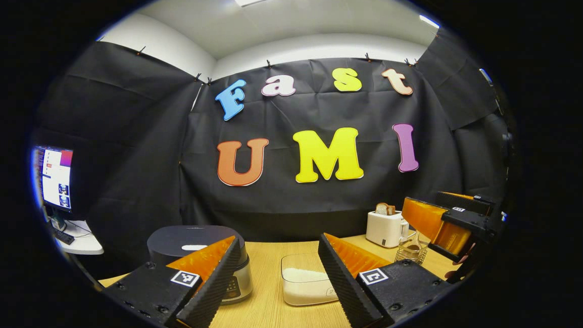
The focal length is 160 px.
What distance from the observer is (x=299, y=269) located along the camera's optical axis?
0.399 metres

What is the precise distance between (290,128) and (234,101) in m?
0.477

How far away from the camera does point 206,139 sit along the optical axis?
917 millimetres

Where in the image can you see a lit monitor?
[55, 178]

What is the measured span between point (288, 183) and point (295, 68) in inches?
33.67

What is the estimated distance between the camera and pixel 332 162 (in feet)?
2.433

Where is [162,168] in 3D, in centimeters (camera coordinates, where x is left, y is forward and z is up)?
(78.1, 74.2, -1.9)

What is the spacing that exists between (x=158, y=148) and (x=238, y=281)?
3.149 feet

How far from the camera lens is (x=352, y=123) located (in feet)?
2.473

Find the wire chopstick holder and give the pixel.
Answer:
[410, 252]

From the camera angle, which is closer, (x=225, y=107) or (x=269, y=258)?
(x=269, y=258)

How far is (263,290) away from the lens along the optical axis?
28.3cm

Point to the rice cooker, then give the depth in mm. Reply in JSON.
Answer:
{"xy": [187, 241], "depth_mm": 236}

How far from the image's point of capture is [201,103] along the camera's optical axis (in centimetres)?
99.6

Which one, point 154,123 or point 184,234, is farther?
point 154,123

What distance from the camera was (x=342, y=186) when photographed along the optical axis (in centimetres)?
71.5

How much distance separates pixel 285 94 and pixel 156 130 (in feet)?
2.809

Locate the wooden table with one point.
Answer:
(268, 317)

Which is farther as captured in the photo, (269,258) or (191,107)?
(191,107)

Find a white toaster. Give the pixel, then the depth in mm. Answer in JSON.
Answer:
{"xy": [384, 228], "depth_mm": 494}

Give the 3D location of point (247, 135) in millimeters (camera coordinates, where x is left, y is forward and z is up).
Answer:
(255, 891, 188)

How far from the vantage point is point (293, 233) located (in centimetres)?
71.9
